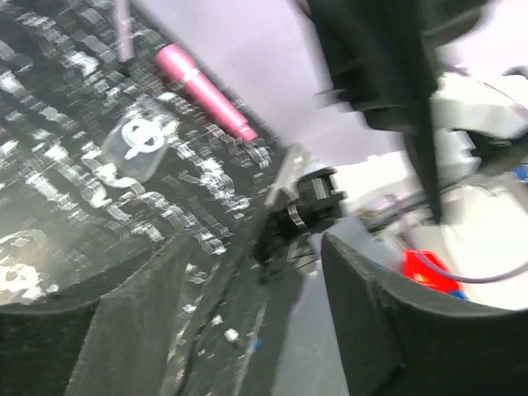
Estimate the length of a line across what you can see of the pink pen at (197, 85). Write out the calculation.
Real size ~ 23.5 cm
Edge pixels: (162, 49), (251, 139)
Size in the image = sqrt((251 - 162)**2 + (139 - 49)**2) = 127 px
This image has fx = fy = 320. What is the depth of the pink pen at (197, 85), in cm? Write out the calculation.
Depth = focal length * real size / size in the image = 320 * 23.5 / 127 = 59.2 cm
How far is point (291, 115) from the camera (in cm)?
76.2
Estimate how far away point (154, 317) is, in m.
0.102
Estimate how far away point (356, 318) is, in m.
0.097
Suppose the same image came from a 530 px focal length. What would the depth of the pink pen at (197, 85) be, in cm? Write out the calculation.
Depth = focal length * real size / size in the image = 530 * 23.5 / 127 = 98.1 cm
